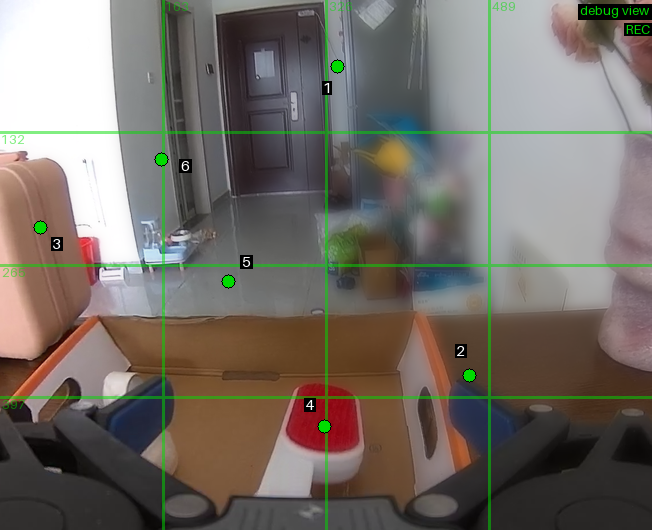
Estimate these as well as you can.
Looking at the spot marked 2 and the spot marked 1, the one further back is the spot marked 1.
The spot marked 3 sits 41.3 centimetres from the camera.
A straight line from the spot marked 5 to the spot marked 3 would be 222.3 centimetres long.
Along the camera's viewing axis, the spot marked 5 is 261.4 centimetres out.
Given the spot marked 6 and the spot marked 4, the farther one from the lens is the spot marked 6.
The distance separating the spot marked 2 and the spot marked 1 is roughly 443.9 centimetres.
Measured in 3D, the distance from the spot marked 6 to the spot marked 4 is 328.6 centimetres.
